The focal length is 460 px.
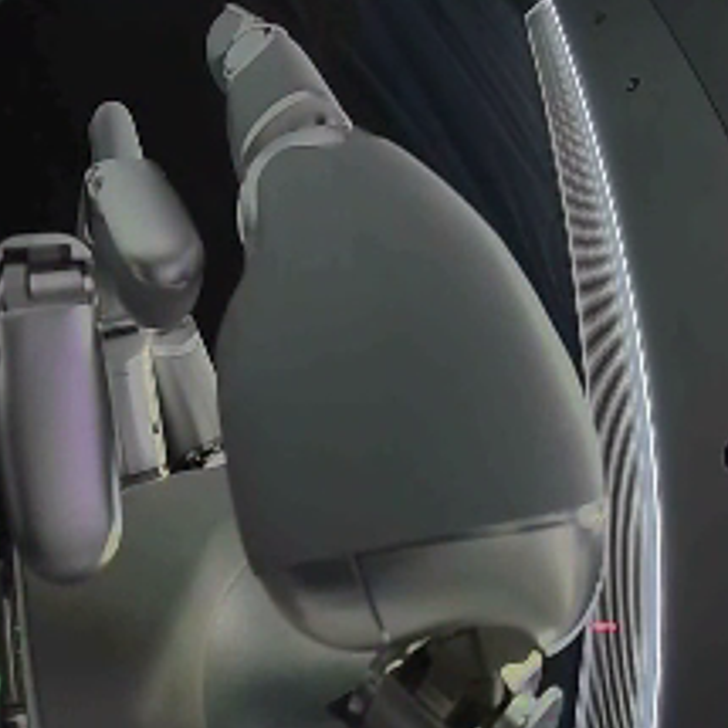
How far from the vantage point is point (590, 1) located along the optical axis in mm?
2134

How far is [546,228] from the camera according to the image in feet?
5.63

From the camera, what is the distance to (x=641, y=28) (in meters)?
1.78

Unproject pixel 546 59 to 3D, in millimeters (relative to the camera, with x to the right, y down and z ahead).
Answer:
(1105, -1278, 2273)

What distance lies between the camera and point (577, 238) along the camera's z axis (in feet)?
5.66

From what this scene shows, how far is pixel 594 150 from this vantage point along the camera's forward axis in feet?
5.92

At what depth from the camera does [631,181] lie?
1606mm

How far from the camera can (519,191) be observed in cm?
161.2

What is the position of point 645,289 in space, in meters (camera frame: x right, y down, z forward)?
(0.957, -0.140, 1.438)

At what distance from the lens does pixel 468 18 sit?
1.73 metres

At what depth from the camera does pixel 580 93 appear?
6.521ft

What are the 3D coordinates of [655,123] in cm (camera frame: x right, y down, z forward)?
(122.2, -66.7, 159.1)
